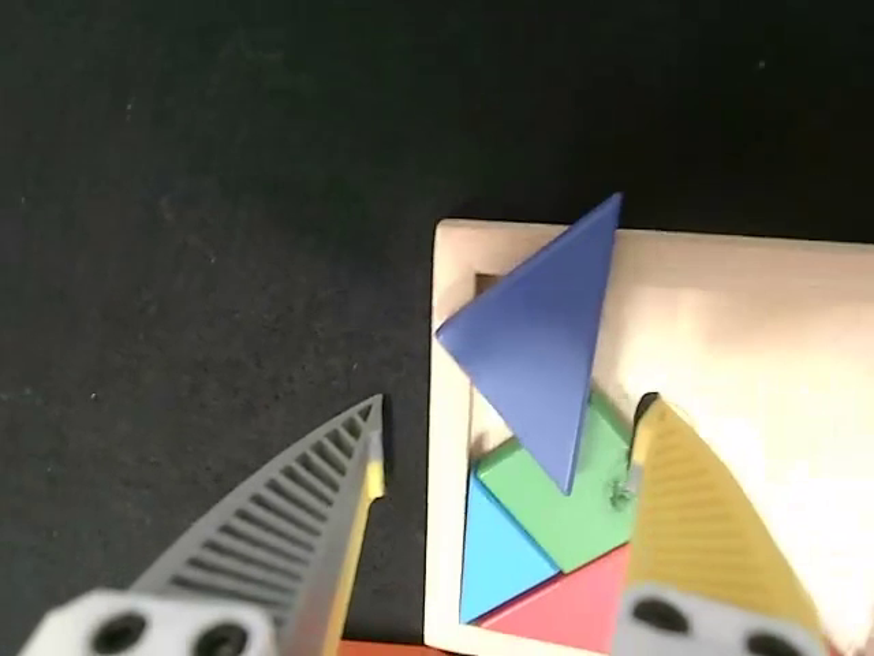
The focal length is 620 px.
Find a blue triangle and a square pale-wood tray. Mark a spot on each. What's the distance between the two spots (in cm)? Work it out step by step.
Blue triangle: pixel (523, 340), depth ≈ 12.5 cm
Square pale-wood tray: pixel (751, 331), depth ≈ 12.9 cm
Gap in the image plane ≈ 4.7 cm
Depth gap = 12.9 - 12.5 = 0.4 cm
Total distance = √(gap in the image plane² + depth gap²) = √(4.7² + 0.4²) = 4.7 cm
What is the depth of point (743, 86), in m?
0.116
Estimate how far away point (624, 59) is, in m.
0.119
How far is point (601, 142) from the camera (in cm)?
12.4
